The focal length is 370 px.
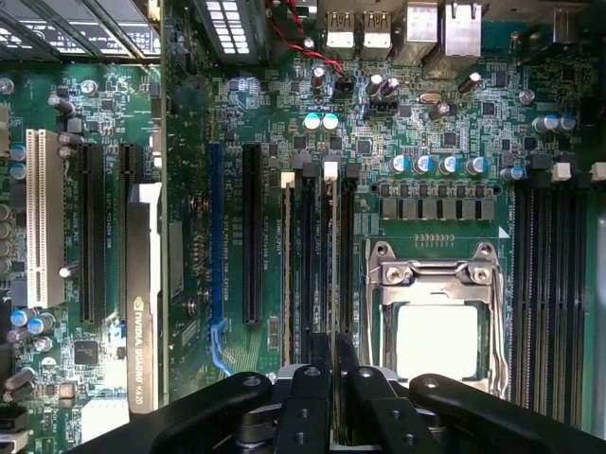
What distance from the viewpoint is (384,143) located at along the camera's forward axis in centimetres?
19.5

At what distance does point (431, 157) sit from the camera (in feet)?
0.64

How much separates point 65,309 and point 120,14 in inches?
5.68

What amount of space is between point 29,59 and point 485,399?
24.3cm

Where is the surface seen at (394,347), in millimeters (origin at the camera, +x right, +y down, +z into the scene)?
(47, 60, 191)

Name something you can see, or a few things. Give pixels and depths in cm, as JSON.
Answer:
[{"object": "green motherboard", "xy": [417, 124], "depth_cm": 19.5}, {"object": "silver processor socket", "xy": [436, 323], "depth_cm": 19.1}, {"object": "black graphics card", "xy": [143, 303], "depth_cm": 12.4}]

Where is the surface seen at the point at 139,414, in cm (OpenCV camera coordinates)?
(-5.5, 6.2, 12.5)

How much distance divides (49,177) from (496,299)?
9.20 inches

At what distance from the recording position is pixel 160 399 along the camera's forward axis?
0.12m

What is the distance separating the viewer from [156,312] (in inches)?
4.89

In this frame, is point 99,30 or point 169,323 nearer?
point 169,323

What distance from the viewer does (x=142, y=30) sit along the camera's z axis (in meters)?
0.17

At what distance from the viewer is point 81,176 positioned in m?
0.18

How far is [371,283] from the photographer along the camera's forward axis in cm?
19.4

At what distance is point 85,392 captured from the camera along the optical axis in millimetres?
193

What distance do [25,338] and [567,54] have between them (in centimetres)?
31.9

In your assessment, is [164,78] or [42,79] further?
[42,79]

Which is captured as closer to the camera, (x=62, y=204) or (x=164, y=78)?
(x=164, y=78)
